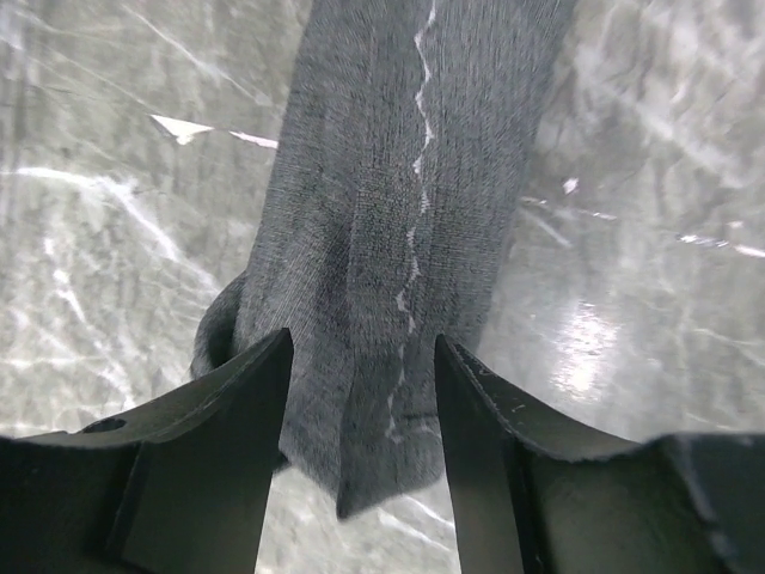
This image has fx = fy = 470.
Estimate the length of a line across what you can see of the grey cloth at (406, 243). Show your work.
Real size ≈ 8.8 cm
Edge pixels: (265, 202), (496, 270)
Size in pixels = √((496 - 265)² + (270 - 202)²) = 241 px
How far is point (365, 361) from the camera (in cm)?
16.1
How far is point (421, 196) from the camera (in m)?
0.158
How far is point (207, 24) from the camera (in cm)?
19.2
